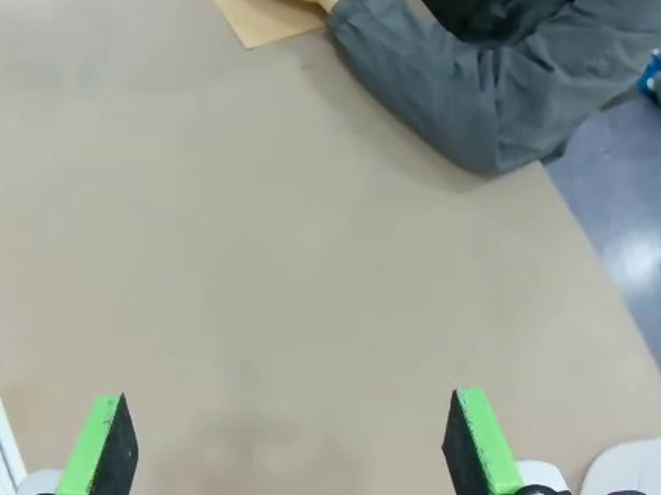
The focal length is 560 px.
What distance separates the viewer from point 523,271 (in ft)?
1.757

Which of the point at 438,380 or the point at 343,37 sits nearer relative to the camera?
the point at 438,380

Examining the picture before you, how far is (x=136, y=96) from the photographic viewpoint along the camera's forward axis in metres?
0.547

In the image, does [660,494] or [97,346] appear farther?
[97,346]

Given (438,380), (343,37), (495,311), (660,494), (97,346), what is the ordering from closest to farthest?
(660,494) < (97,346) < (438,380) < (495,311) < (343,37)

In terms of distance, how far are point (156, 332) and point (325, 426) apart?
16.5cm

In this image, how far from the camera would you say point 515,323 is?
0.514 meters

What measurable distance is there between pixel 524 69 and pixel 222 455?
442 millimetres

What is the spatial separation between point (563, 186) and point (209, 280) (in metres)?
1.472

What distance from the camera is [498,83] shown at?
50.1cm

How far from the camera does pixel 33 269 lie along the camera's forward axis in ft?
1.521

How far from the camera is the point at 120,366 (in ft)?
1.461

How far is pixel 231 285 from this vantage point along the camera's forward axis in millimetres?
487

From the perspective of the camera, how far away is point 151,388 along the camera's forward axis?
443 mm

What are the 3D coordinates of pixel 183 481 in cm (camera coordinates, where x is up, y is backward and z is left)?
(-19.2, -41.9, 11.8)

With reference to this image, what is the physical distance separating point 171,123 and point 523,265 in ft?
1.251

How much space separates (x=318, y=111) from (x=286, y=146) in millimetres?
56

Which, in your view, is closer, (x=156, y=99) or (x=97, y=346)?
(x=97, y=346)

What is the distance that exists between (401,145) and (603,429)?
35.4cm

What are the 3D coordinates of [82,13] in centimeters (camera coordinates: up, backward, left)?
(28.2, -58.2, 29.4)

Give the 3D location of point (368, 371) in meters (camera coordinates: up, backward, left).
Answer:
(-0.107, -0.477, -0.033)

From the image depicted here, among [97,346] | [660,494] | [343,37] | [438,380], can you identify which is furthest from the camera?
[343,37]

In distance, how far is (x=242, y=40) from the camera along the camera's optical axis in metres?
0.591
